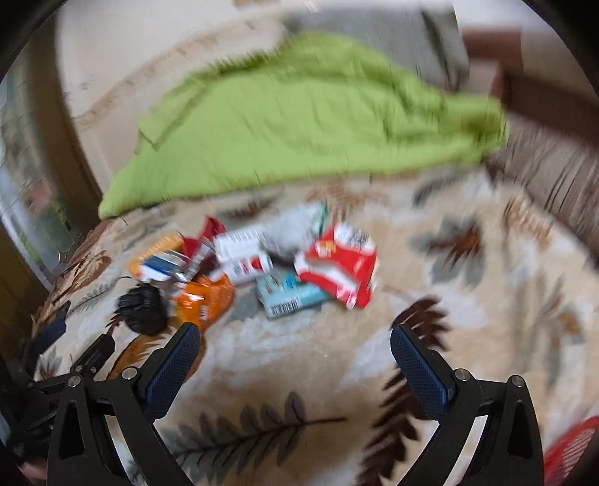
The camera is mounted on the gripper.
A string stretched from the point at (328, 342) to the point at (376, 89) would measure 643 mm.
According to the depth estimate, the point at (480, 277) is 203 mm from the camera.
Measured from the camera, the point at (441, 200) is 339 mm away.
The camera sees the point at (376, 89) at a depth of 480 mm.
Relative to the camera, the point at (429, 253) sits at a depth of 254 mm.
